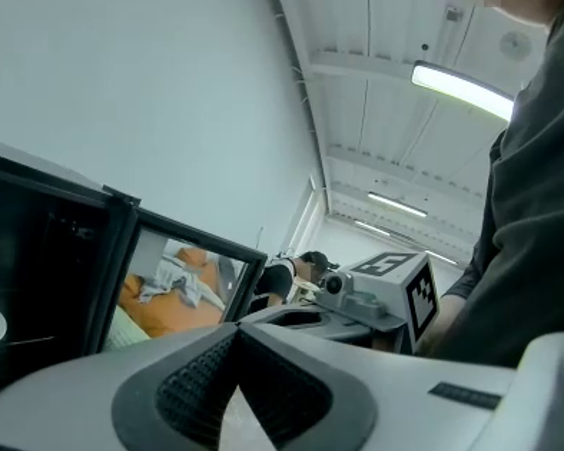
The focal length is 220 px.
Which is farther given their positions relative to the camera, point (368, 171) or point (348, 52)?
point (368, 171)

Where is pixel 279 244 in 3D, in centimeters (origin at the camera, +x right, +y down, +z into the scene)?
(-3.0, 30.1, 350.1)

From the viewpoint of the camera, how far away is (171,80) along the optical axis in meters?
0.87

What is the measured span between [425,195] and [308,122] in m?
2.65

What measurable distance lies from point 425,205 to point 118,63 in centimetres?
506.1

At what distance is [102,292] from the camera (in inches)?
13.55

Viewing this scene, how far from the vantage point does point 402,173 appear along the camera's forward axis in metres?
3.47

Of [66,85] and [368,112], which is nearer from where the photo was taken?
[66,85]

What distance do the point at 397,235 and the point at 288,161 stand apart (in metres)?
3.87

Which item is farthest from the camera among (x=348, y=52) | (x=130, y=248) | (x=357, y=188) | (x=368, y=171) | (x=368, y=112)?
(x=357, y=188)

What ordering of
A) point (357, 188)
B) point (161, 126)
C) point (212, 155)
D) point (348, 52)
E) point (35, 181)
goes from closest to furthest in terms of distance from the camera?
1. point (35, 181)
2. point (161, 126)
3. point (212, 155)
4. point (348, 52)
5. point (357, 188)

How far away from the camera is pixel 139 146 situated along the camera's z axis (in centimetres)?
85.7

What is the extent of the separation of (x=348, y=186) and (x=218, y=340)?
5047 millimetres

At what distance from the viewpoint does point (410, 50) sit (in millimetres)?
1503

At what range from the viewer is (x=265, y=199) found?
7.925 ft

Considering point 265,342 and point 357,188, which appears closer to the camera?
point 265,342

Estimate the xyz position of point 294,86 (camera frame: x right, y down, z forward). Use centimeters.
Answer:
(18.7, -152.0, 214.9)

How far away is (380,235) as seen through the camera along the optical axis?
5284mm

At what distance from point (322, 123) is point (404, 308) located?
10.677ft

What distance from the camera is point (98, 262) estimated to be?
35.1 cm

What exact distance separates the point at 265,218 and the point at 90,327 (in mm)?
2301

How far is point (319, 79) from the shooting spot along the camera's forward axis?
87.19 inches

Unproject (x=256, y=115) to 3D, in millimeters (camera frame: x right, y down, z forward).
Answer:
(-187, -943, 1709)
